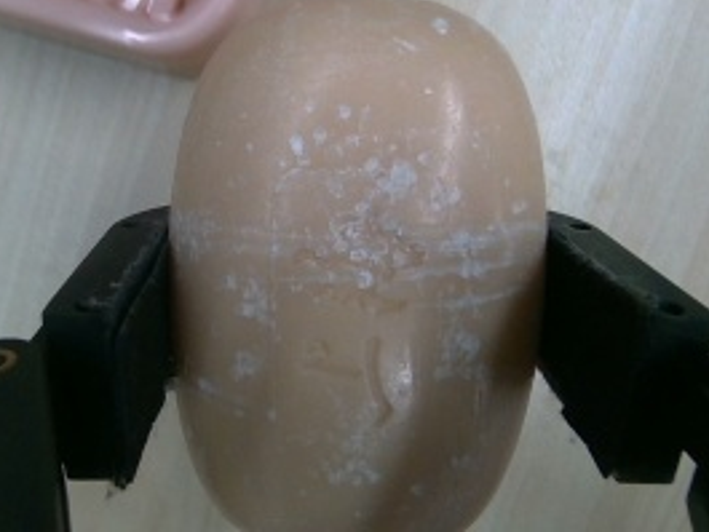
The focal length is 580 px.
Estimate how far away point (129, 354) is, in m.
0.071
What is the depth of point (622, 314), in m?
0.072
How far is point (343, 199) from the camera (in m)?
0.072
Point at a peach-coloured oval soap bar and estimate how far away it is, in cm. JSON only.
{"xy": [357, 199], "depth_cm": 7.2}
